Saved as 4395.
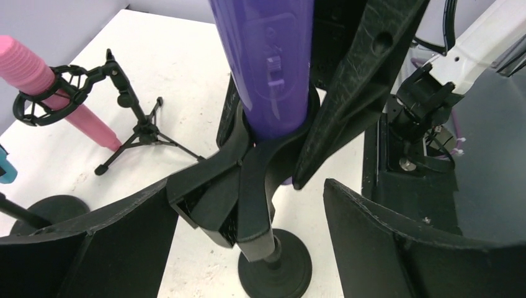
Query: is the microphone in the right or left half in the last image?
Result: left
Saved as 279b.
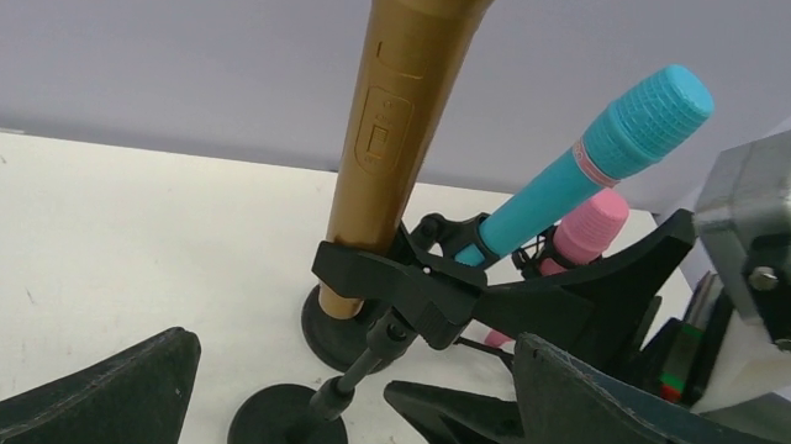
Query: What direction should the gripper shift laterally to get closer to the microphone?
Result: right
